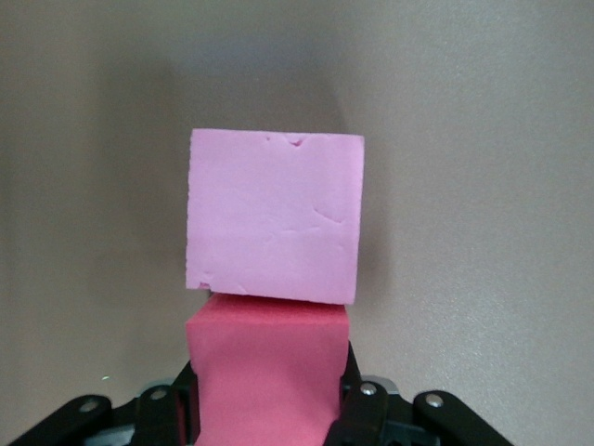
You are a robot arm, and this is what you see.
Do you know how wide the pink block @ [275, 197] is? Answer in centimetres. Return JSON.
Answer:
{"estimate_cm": 6.2}
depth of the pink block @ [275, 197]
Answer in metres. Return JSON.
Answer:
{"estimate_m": 0.128}
